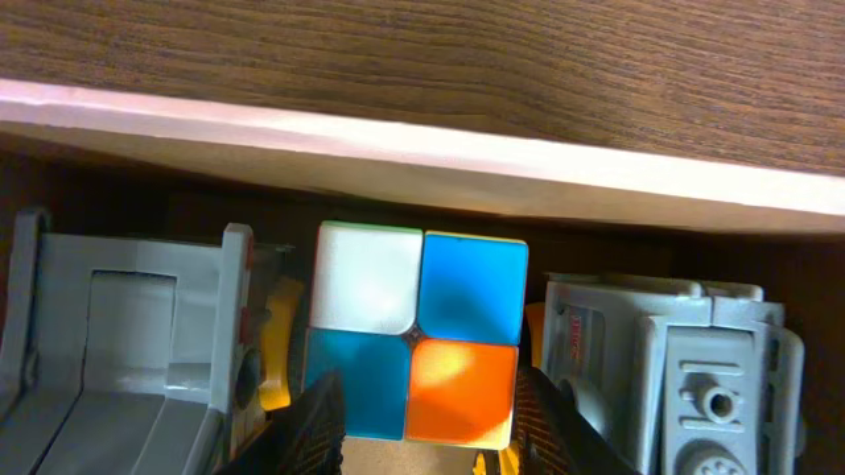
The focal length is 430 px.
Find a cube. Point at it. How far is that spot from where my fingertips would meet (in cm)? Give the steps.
Where the fingertips would meet: pixel (417, 393), depth ~ 9.5 cm
Cube: pixel (367, 255), depth ~ 10.0 cm
Ahead = object depth - fingertip depth = 10.0 - 9.5 = 0.5 cm
Right of the fingertips ~ -1.2 cm
Down from the fingertips ~ -3.0 cm
Distance = sqrt(ahead**2 + right**2 + down**2) = sqrt(0.5**2 + (-1.2)**2 + (-3.0)**2) = 3.3 cm
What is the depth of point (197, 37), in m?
0.155
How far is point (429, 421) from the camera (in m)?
0.098
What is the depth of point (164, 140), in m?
0.059
